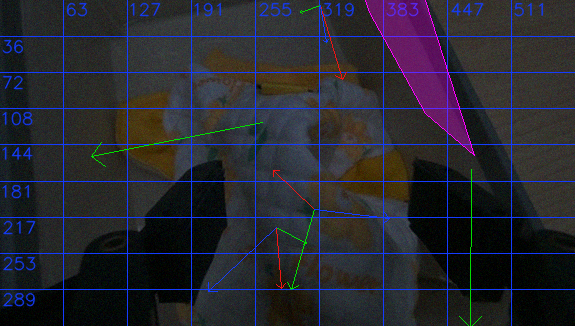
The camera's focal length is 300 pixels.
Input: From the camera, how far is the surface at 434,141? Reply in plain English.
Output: Depth: 156 mm.
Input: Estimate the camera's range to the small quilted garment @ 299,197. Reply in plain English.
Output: Around 96 mm.
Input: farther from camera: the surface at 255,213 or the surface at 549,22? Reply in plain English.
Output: the surface at 549,22
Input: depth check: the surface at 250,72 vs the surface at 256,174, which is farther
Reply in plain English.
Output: The surface at 250,72 is the farther one.
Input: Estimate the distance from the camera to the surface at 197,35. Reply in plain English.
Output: That's 229 mm.
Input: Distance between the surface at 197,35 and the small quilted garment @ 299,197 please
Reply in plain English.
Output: The distance is about 188 mm.
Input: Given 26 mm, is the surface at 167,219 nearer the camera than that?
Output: no
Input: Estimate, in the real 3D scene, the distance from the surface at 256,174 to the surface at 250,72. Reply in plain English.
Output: Estimated: 97 mm.
